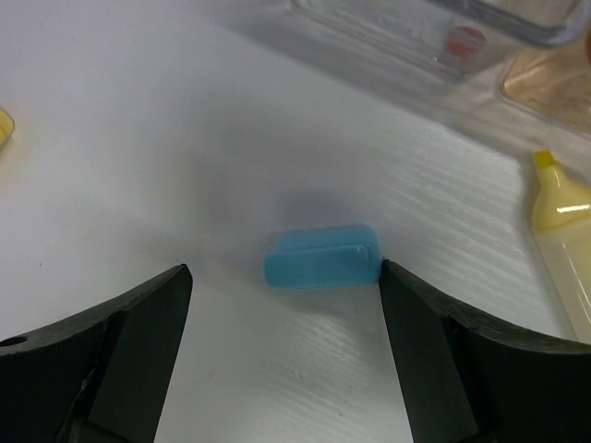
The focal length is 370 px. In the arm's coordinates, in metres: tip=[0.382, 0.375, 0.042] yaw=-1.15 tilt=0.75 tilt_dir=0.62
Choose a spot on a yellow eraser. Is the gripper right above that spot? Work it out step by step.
Yellow eraser: at (6, 124)
Spot straight below the gripper: (286, 268)
Error right in the image ≈ -0.131 m
Error up in the image ≈ 0.065 m
Image right, in the arm's axes = (cos(yaw), sin(yaw)) = (cos(-1.15), sin(-1.15)) = (0.408, -0.913)
Image up, in the arm's axes = (-sin(yaw), cos(yaw)) = (0.913, 0.408)
Move = error right × image right + error up × image up = -0.131 × (0.408, -0.913) + 0.065 × (0.913, 0.408) = (0.006, 0.146) m
New position = tip + move = (0.382, 0.375) + (0.006, 0.146) = (0.388, 0.521) m
Length of the move = √(0.006² + 0.146²) = 0.146 m
Lined up (within 0.02 m)? 0.146 ≥ 0.02, so no
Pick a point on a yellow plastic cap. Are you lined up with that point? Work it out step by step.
Yellow plastic cap: at (545, 159)
Spot straight below the gripper: (286, 268)
Error right in the image ≈ 0.094 m
Error up in the image ≈ 0.043 m
Image right, in the arm's axes = (cos(yaw), sin(yaw)) = (cos(-1.15), sin(-1.15)) = (0.408, -0.913)
Image up, in the arm's axes = (-sin(yaw), cos(yaw)) = (0.913, 0.408)
Move = error right × image right + error up × image up = 0.094 × (0.408, -0.913) + 0.043 × (0.913, 0.408) = (0.078, -0.068) m
New position = tip + move = (0.382, 0.375) + (0.078, -0.068) = (0.460, 0.307) m
Length of the move = √(0.078² + (-0.068)²) = 0.103 m
Lined up (within 0.02 m)? 0.103 ≥ 0.02, so no
